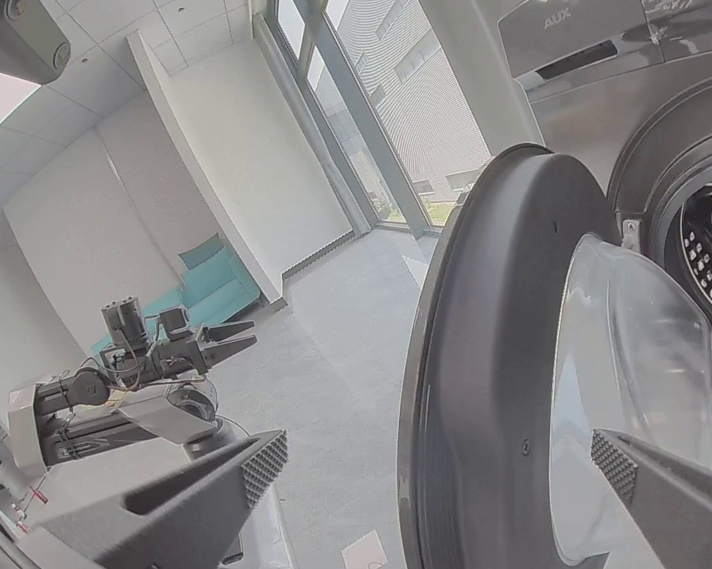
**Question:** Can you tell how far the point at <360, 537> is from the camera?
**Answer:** 75cm

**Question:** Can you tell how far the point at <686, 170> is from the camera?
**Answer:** 21cm

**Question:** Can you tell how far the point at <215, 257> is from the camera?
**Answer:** 360cm

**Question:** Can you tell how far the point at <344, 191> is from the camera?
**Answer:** 381cm

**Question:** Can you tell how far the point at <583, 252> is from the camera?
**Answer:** 20cm

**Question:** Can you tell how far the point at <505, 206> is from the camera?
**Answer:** 16cm

